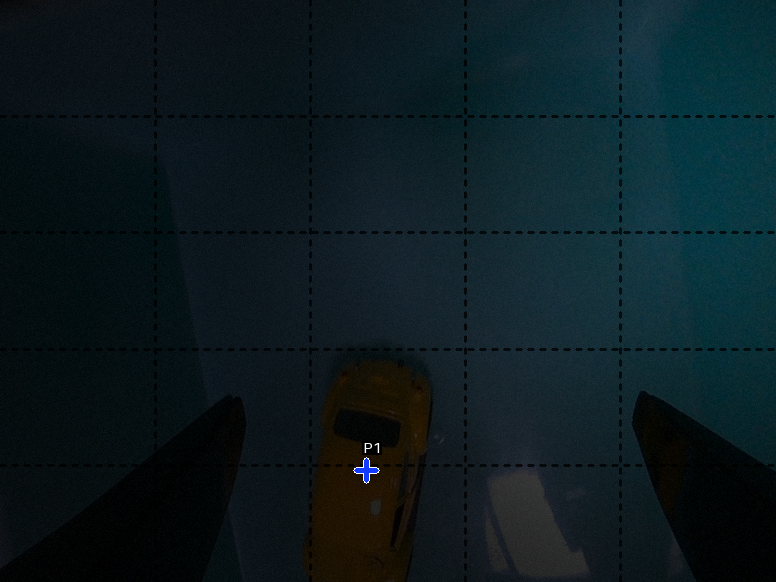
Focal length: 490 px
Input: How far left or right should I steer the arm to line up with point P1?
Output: Roughly 0.017 m left.
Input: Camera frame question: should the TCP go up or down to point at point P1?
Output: Down, toward point P1.
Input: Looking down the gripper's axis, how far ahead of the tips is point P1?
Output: 0.051 m from the fingertips.
